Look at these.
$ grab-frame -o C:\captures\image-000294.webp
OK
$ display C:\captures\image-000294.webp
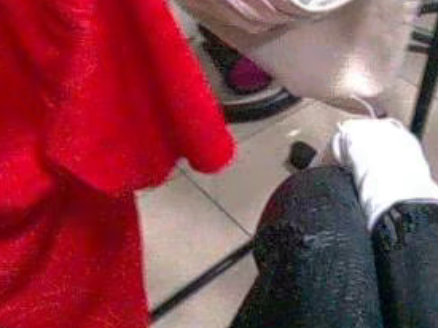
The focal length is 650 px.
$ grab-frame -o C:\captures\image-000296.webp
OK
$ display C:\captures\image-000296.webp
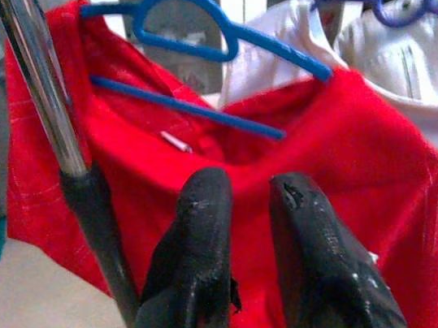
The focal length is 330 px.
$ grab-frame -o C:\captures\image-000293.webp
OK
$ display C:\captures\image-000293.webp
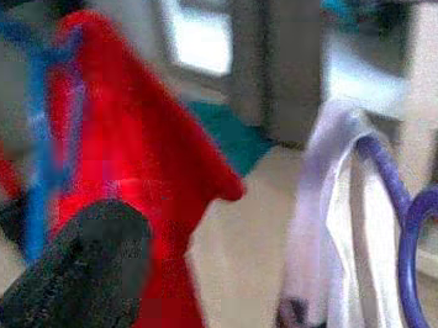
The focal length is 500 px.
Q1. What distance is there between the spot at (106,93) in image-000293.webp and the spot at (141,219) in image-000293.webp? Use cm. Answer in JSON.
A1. {"answer_cm": 18.9}

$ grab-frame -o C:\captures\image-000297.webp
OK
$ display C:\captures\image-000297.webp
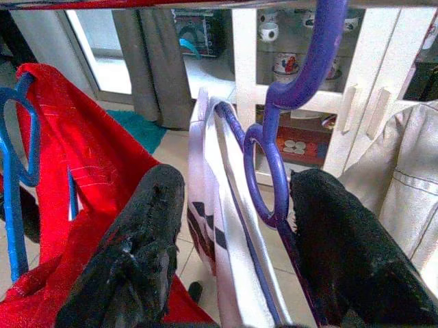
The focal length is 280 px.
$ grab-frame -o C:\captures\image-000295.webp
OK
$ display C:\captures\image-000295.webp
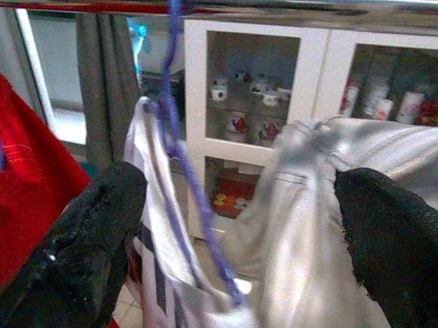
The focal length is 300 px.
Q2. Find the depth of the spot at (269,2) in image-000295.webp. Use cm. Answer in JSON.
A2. {"answer_cm": 15.8}

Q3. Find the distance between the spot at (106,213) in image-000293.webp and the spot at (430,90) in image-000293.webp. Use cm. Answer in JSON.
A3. {"answer_cm": 78.0}

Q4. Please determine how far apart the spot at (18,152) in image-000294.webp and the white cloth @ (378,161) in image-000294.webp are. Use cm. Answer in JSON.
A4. {"answer_cm": 42.8}

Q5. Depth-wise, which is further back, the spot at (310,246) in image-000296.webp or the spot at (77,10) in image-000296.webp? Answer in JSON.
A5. {"answer": "spot at (77,10) in image-000296.webp"}

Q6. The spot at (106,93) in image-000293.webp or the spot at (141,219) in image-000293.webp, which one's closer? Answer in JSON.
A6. {"answer": "spot at (141,219) in image-000293.webp"}

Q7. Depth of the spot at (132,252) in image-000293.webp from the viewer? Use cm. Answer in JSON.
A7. {"answer_cm": 9.2}

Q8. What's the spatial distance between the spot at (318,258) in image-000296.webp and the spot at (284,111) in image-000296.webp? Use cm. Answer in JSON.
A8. {"answer_cm": 15.3}

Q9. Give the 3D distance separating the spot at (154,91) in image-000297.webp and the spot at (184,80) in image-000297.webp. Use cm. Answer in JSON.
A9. {"answer_cm": 15.5}

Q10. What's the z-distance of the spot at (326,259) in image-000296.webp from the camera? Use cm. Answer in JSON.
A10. {"answer_cm": 6.1}

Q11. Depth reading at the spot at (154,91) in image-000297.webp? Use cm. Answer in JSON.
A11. {"answer_cm": 121.8}

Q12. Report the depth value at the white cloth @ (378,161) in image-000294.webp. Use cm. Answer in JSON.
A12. {"answer_cm": 8.6}

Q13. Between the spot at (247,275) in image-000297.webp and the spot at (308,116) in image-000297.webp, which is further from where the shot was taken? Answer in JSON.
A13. {"answer": "spot at (308,116) in image-000297.webp"}

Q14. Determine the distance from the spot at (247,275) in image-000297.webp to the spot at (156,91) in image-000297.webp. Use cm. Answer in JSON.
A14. {"answer_cm": 116.6}

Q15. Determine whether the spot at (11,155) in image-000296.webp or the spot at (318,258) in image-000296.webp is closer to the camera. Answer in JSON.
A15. {"answer": "spot at (318,258) in image-000296.webp"}

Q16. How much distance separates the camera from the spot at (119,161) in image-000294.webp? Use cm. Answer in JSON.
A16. {"answer_cm": 46.3}

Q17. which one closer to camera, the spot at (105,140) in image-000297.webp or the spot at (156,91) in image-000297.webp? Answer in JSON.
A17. {"answer": "spot at (105,140) in image-000297.webp"}

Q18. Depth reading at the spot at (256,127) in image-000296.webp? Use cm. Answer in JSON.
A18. {"answer_cm": 20.2}

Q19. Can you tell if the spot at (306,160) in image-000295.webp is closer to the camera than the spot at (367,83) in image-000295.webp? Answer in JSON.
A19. {"answer": true}

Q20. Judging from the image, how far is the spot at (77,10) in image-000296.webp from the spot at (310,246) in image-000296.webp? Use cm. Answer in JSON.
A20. {"answer_cm": 21.5}

